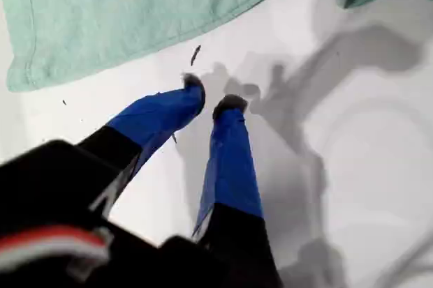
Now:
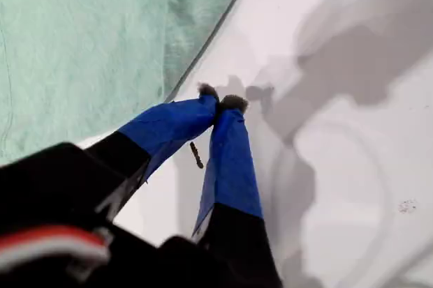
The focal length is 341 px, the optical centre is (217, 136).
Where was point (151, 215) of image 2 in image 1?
[166, 172]
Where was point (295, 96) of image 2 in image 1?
[352, 54]
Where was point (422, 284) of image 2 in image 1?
out of view
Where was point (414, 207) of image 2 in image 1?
out of view
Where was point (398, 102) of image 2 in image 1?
out of view
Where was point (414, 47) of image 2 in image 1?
out of view
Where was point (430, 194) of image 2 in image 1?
out of view
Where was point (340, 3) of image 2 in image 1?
out of view
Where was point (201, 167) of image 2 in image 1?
hidden
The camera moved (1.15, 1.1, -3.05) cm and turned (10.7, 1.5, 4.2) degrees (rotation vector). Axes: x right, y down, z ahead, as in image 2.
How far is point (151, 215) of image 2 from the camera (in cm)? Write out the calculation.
Same point in image 1: (166, 172)
Lens distortion: small
With the camera's turn undone = (166, 172) rotated by (-10.7, -1.5, -4.2) degrees = (160, 243)
Shift in y = 243 - 215 = 28 px
Pixels from centre = 243 - 136 = 107 px
Depth = (focal length × move down - pixels from centre × move ahead) / shift = (341 × 1.1 - 107 × (-3.05)) / 28 = (375.1 - (-326.35)) / 28 = 701.45 / 28 = 25.1 cm
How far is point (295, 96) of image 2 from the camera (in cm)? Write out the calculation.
Same point in image 1: (352, 54)
Lens distortion: small
With the camera's turn undone = (352, 54) rotated by (-10.7, -1.5, -4.2) degrees = (334, 111)
Shift in x = 334 - 295 = 39 px
Pixels from centre = 334 - 217 = 117 px
Depth = (focal length × move right - pixels from centre × move ahead) / shift = (341 × 1.15 - 117 × (-3.05)) / 39 = (392.15 - (-356.85)) / 39 = 749 / 39 = 19.2 cm
